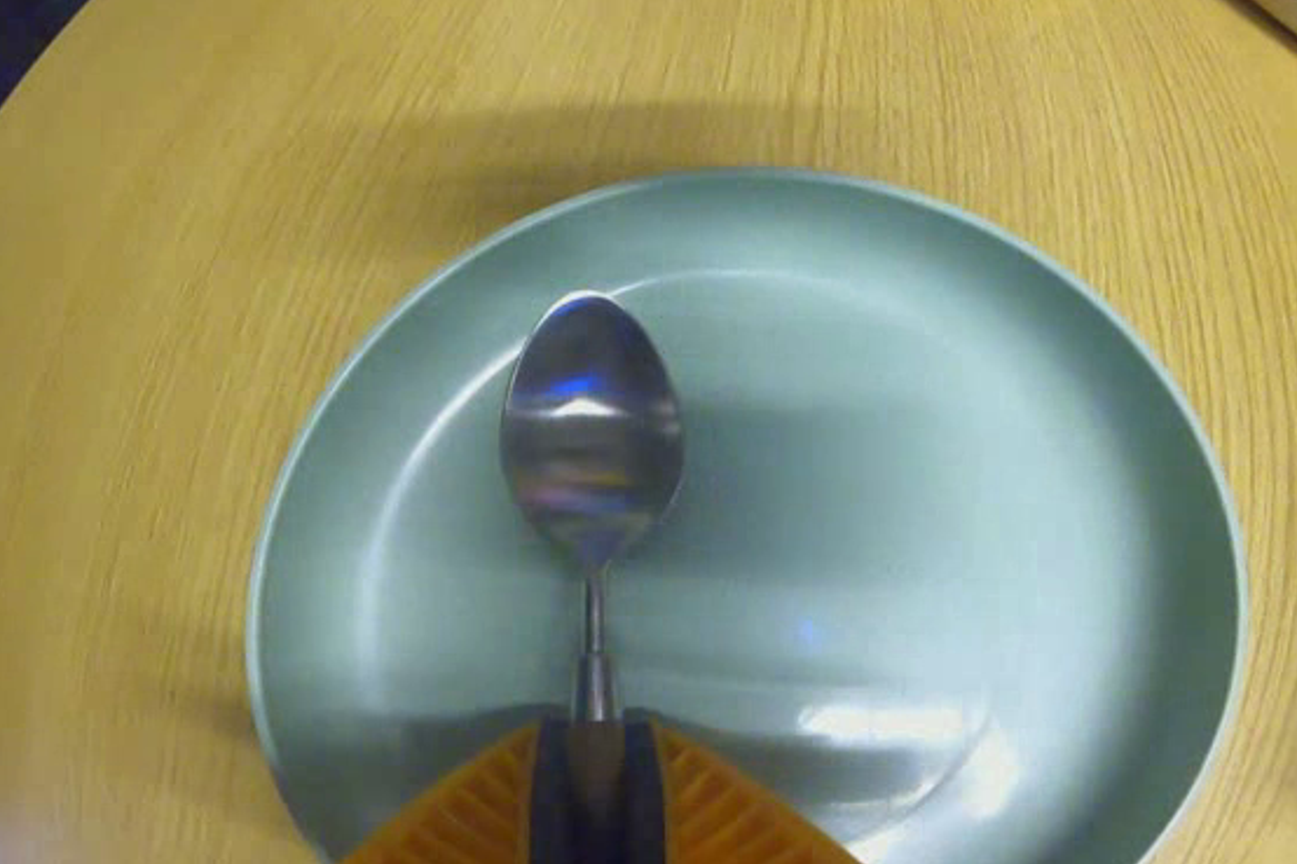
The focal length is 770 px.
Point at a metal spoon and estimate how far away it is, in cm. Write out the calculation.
Pixel: (593, 413)
Opposite edges: (520, 508), (666, 508)
Size in the image = 666 - 520 = 146 px
Actual size ≈ 3.1 cm
Distance = focal length × actual size / size in the image = 770 × 3.1 / 146 = 16.3 cm
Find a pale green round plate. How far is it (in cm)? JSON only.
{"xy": [925, 600], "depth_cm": 15.0}
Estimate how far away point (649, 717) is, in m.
0.152
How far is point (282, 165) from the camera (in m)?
0.236
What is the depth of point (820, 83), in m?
0.203
